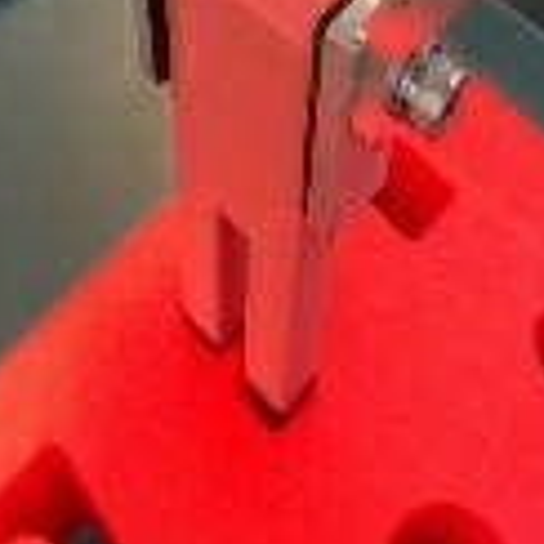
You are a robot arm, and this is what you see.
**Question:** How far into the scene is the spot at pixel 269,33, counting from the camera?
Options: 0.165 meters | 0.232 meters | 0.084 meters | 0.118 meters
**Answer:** 0.118 meters

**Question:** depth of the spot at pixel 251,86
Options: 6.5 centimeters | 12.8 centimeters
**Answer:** 12.8 centimeters

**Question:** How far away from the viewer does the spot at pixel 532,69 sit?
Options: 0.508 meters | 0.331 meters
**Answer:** 0.331 meters

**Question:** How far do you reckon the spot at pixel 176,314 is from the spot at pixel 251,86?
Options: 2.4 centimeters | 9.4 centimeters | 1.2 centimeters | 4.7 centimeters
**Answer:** 9.4 centimeters

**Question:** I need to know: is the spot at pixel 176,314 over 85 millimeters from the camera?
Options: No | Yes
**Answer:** Yes

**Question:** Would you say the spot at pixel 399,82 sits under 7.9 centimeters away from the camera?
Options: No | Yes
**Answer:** No

